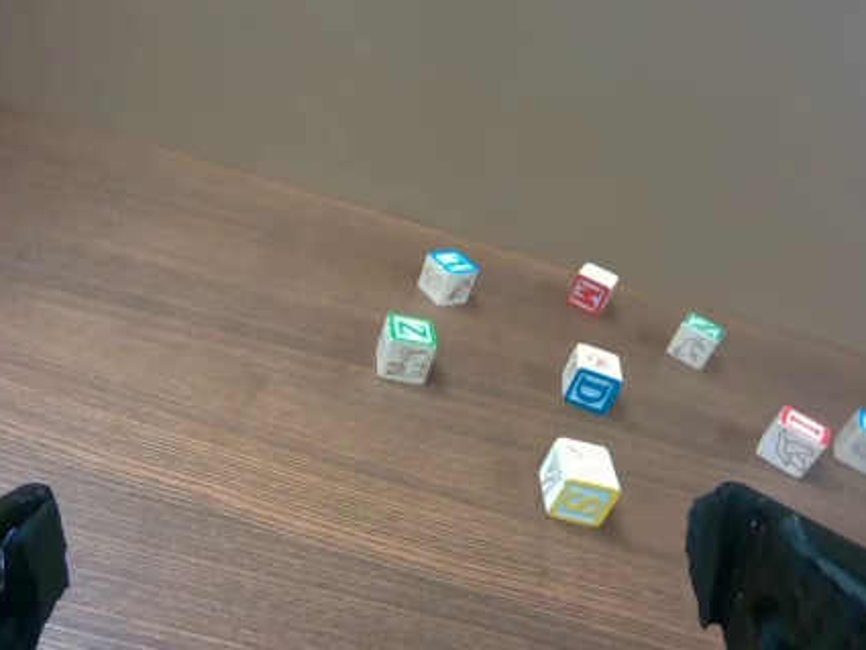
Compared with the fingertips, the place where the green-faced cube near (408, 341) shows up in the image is higher.
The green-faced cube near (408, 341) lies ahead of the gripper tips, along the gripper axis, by 27.2 centimetres.
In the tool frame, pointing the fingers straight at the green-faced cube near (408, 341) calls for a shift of 1.1 centimetres to the right and 13.3 centimetres down.
